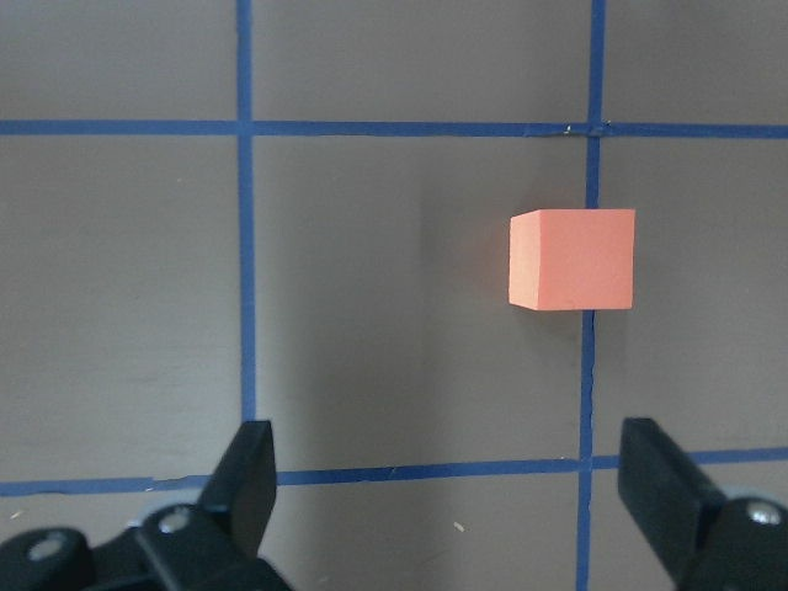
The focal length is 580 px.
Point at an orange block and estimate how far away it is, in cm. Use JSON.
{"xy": [570, 255], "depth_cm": 34.8}
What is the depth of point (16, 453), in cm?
38.5
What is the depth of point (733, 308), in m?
0.42
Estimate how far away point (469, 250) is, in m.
0.41
